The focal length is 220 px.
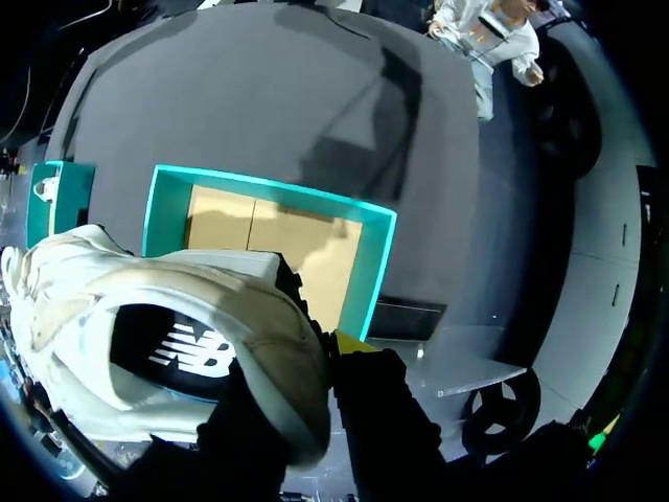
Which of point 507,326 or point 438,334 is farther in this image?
point 507,326

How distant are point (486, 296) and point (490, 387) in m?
1.094

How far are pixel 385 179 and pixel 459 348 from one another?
173.3 cm

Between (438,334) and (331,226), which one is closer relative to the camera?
(331,226)

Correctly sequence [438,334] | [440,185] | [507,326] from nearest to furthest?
[440,185], [438,334], [507,326]

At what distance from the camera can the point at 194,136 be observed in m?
0.370

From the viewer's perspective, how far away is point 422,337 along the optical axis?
497 millimetres

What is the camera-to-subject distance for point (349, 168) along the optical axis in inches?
16.63

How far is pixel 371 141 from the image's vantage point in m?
0.420

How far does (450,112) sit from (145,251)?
727mm

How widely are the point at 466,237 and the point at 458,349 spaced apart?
1515 mm

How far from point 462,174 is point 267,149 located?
0.461 m

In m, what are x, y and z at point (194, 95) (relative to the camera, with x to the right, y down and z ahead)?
(-0.310, -0.362, 0.352)

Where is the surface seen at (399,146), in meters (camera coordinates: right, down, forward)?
(0.158, -0.226, 0.428)

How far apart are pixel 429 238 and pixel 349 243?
0.616ft

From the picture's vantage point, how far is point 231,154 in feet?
1.273

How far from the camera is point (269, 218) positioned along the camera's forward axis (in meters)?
0.411

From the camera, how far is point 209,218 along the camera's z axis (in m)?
0.394

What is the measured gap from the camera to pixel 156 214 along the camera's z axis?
275 mm

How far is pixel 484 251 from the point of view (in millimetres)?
1386

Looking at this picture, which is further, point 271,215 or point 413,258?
point 413,258

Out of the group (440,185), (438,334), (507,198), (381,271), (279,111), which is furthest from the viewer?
(507,198)

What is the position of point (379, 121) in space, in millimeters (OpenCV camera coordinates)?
(114, -281, 416)
